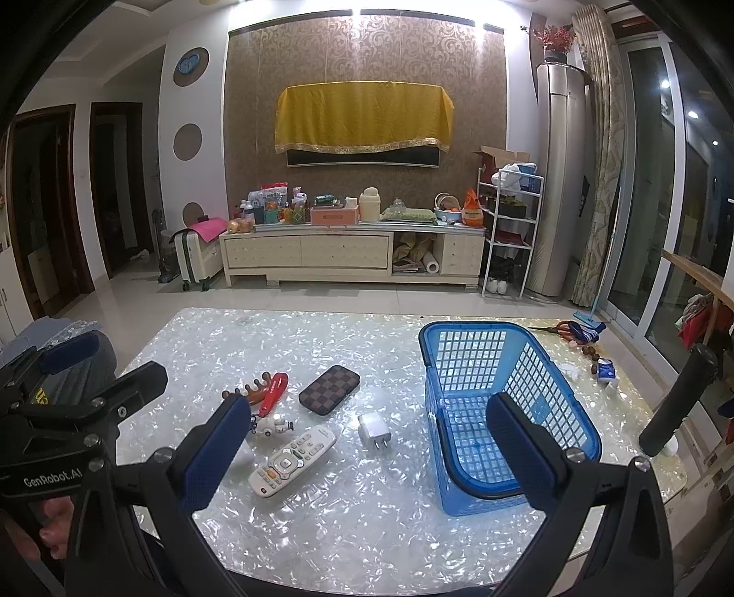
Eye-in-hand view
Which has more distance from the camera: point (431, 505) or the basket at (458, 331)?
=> the basket at (458, 331)
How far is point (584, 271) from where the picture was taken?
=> approx. 161.5 centimeters
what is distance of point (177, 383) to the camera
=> approx. 45.8 centimeters
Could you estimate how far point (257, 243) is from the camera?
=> approx. 167.9 centimeters
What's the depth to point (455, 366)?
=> approx. 44.0 centimeters
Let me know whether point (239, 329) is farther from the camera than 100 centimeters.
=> no
